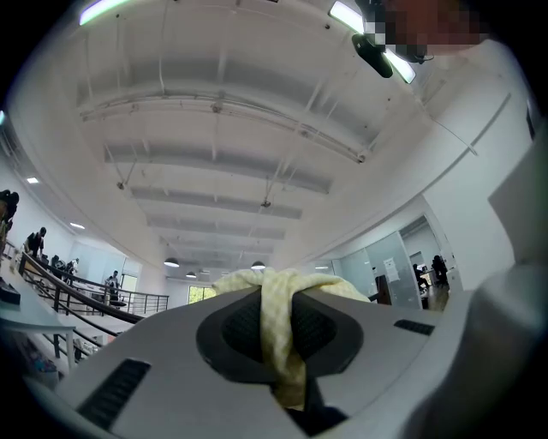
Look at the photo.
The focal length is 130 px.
Q: Give me the depth of the spot at pixel (294, 233).
a) 2.48 metres
b) 4.92 metres
c) 0.63 metres
d) 1.25 metres
A: b
Q: Give me the depth of the spot at pixel (256, 250).
a) 5.89 metres
b) 12.44 metres
A: a
Q: Give me the depth of the spot at pixel (283, 254).
a) 10.57 metres
b) 5.47 metres
A: b
Q: Give me the depth of the spot at pixel (288, 191).
a) 4.84 metres
b) 2.44 metres
c) 6.81 metres
d) 3.44 metres
A: d
Q: Give me the depth of the spot at pixel (354, 134).
a) 3.09 metres
b) 1.86 metres
A: b
Q: Give me the depth of the spot at pixel (259, 179).
a) 3.02 metres
b) 4.81 metres
A: a
Q: Report the depth value at the spot at pixel (258, 130).
a) 2.01 metres
b) 0.45 metres
c) 0.95 metres
d) 4.21 metres
A: a
